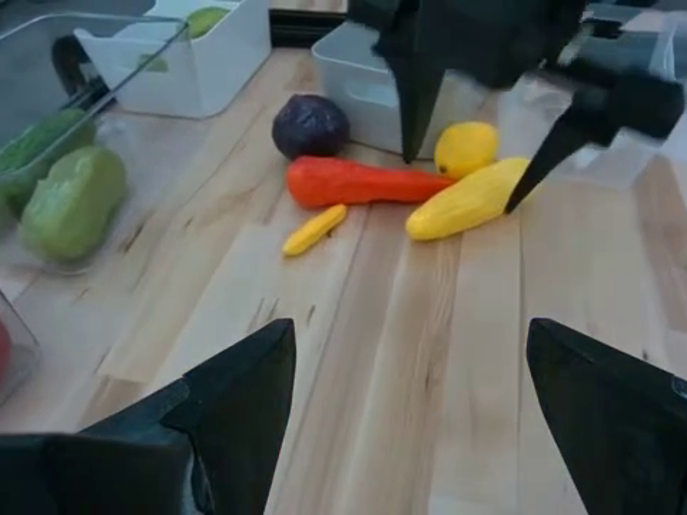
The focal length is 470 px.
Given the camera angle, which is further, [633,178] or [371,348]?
[633,178]

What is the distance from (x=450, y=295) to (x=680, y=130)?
0.268 metres

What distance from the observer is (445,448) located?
249 mm

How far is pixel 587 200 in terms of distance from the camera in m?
0.376

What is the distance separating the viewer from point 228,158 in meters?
0.448

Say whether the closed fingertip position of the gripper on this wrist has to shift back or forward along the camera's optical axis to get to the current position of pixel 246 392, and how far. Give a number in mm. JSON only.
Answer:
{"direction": "back", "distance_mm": 32}

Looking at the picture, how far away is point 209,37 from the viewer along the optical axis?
455 millimetres

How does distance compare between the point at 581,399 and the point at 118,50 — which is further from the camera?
the point at 118,50

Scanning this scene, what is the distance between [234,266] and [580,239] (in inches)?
10.43

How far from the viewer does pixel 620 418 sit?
0.070 m

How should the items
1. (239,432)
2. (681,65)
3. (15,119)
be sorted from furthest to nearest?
1. (681,65)
2. (15,119)
3. (239,432)

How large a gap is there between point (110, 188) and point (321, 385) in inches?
9.68

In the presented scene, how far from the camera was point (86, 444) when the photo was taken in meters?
0.042

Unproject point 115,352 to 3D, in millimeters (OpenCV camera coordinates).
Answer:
(-148, 62, 307)

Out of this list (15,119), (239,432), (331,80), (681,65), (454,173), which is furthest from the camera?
(681,65)

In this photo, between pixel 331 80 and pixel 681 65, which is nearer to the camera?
pixel 331 80

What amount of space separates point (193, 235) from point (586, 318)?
298 mm

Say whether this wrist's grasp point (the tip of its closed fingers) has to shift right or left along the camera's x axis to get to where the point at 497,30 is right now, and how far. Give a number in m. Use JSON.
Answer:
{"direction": "right", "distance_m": 0.045}

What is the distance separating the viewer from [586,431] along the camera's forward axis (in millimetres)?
80

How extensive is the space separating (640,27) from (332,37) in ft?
1.049

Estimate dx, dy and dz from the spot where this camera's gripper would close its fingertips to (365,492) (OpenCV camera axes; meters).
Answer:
(-0.005, 0.102, 0.129)

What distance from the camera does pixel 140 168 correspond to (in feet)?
1.465

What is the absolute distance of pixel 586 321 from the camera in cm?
29.7

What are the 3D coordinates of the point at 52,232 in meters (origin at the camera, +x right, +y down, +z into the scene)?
(-0.204, -0.017, 0.335)

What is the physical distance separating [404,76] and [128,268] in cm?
24.5

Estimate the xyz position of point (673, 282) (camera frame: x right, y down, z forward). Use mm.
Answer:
(234, 18, 313)

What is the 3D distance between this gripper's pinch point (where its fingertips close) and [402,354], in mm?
188
